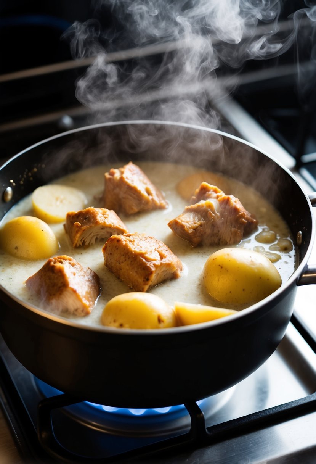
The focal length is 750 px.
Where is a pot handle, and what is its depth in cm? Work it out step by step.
Position in the image: (308, 268)
Opposite edges: (307, 284), (314, 191)
Size in pixels = sqrt((314 - 307)^2 + (284 - 191)^2) = 93 px
Actual size: about 6.2 cm
Distance = focal length * actual size / size in pixels = 750 * 6.2 / 93 = 50.0 cm
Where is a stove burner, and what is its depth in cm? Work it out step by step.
Position in the image: (137, 416)
Opposite edges: (39, 391), (225, 403)
Size in pixels = sqrt((225 - 39)^2 + (403 - 391)^2) = 186 px
Actual size: about 13.6 cm
Distance = focal length * actual size / size in pixels = 750 * 13.6 / 186 = 54.8 cm
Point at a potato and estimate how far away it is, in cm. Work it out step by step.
Position in the image: (240, 276)
Opposite edges: (202, 273), (281, 280)
Size in pixels = sqrt((281 - 202)^2 + (280 - 273)^2) = 79 px
Actual size: about 5.8 cm
Distance = focal length * actual size / size in pixels = 750 * 5.8 / 79 = 55.1 cm
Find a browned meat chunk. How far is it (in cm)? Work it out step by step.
Position in the image: (213, 219)
Opposite edges: (169, 222), (255, 218)
Size in pixels = sqrt((255 - 169)^2 + (222 - 218)^2) = 86 px
Actual size: about 7.1 cm
Distance = focal length * actual size / size in pixels = 750 * 7.1 / 86 = 61.9 cm
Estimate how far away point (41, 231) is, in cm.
60.6
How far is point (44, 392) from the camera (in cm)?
56.5
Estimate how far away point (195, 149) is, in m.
0.723
